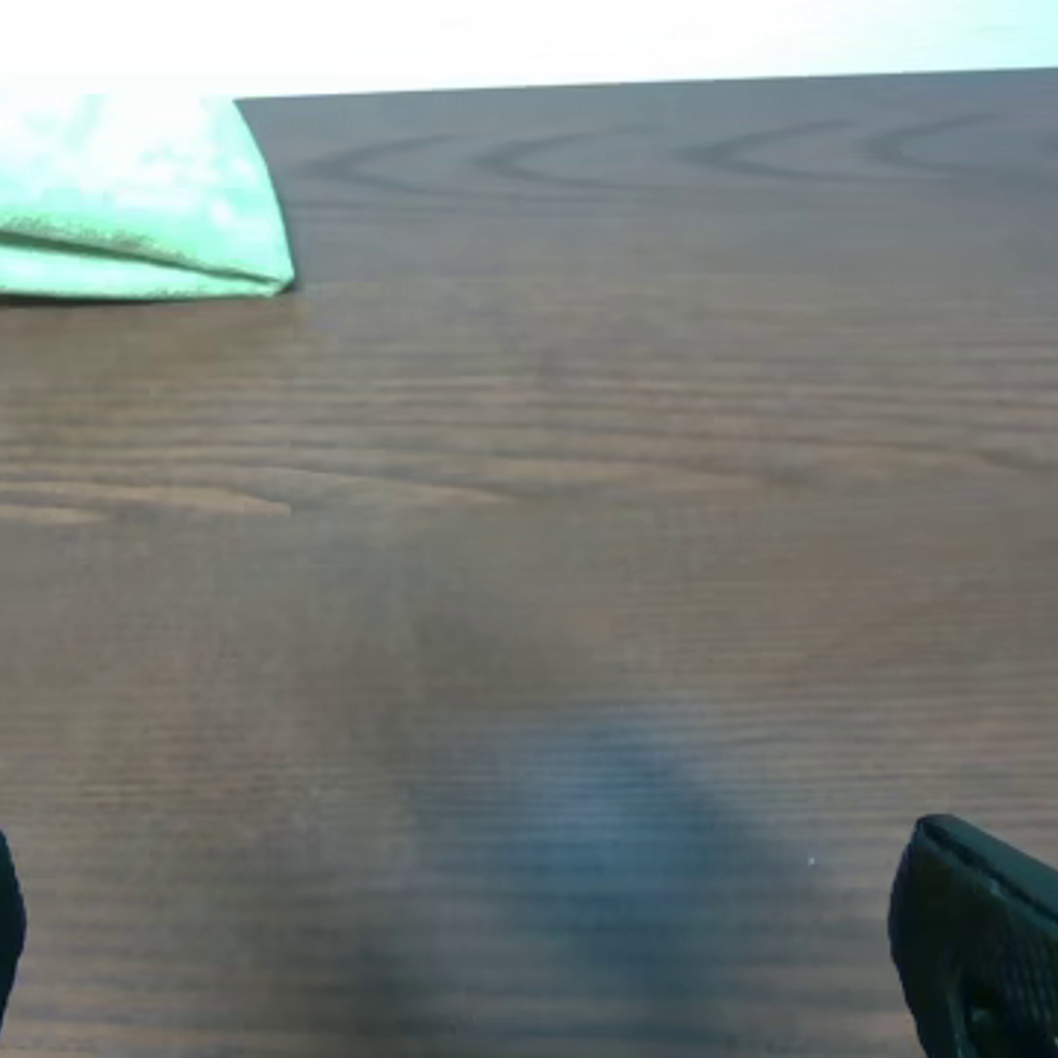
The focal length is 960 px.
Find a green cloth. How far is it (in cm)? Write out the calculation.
Pixel: (74, 195)
Opposite edges: (80, 95), (80, 295)
Size in the image = 295 - 95 = 200 px
True size: about 8.3 cm
Depth = focal length * true size / size in the image = 960 * 8.3 / 200 = 39.8 cm
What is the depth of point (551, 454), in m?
0.34
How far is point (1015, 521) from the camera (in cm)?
31.1
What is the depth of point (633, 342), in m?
0.39
